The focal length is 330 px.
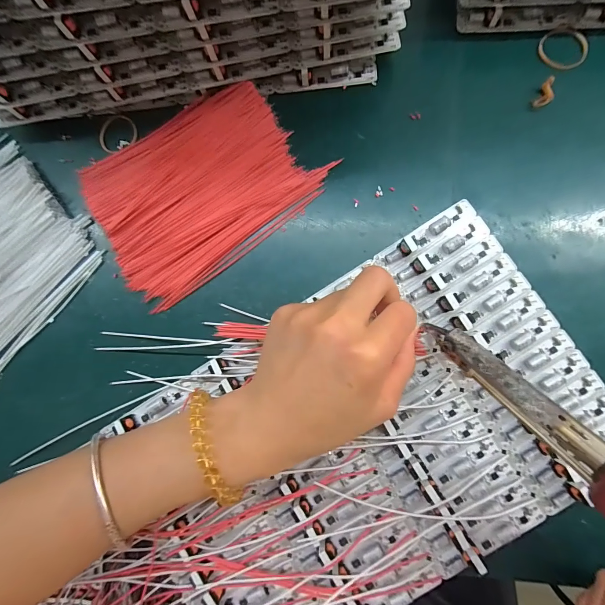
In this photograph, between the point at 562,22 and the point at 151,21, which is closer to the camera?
the point at 151,21

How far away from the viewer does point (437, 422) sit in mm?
207

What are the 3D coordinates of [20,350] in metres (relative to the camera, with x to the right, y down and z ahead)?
(-0.211, 0.036, 0.247)

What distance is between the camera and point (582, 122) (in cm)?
22.3

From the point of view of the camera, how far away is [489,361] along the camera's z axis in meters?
0.172

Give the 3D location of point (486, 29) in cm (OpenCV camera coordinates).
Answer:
(13.2, -19.6, 23.7)

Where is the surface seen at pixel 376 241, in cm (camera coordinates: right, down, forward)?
(5.1, -4.3, 23.1)

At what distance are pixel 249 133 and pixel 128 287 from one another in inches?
5.53

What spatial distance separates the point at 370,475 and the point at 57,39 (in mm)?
337

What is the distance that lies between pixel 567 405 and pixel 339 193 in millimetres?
198

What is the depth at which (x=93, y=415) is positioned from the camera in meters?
0.233

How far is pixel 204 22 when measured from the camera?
200 millimetres

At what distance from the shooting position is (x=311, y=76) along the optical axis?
0.242 m

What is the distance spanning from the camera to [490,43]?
0.780ft

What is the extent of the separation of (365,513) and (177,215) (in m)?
0.236

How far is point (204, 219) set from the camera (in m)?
0.237

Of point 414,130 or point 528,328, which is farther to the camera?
point 414,130

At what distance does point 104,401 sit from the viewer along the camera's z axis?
0.236m

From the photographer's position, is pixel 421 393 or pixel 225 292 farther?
pixel 225 292

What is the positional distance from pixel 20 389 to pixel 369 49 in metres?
0.353
